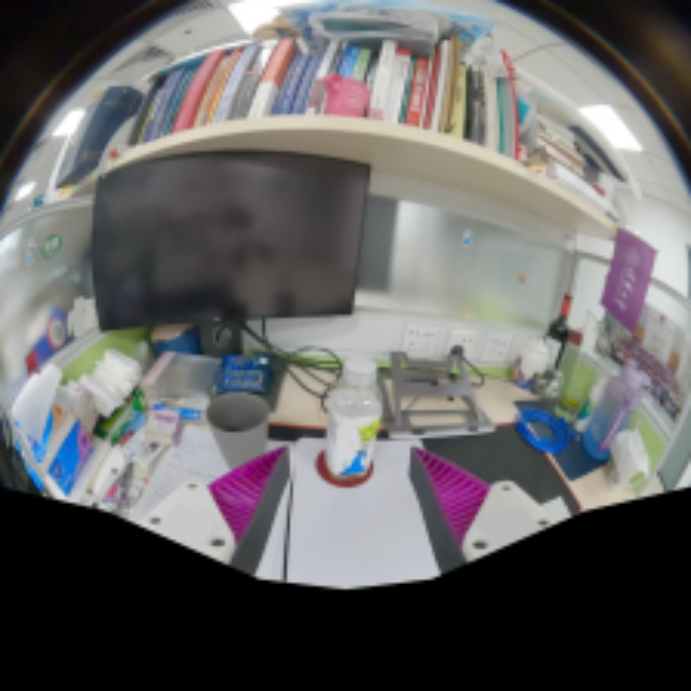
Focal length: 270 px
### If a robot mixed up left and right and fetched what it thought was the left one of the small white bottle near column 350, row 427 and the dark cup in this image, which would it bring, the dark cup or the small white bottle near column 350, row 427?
the small white bottle

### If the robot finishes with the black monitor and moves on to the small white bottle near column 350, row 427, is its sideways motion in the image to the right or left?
right

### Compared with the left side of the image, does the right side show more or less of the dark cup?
less

